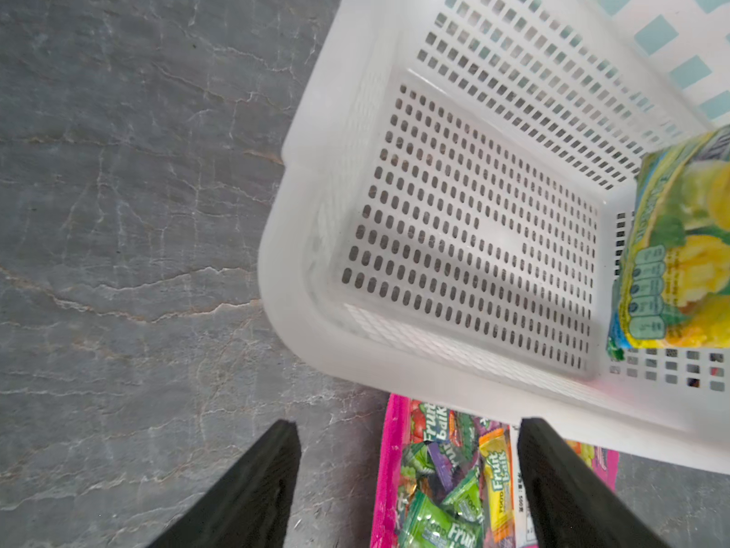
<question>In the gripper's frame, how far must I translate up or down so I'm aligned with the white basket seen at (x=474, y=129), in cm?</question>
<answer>up: 6.4 cm</answer>
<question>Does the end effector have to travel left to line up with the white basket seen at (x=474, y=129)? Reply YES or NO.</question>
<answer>NO</answer>
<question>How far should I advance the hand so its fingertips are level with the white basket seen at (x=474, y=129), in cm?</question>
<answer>25.7 cm</answer>
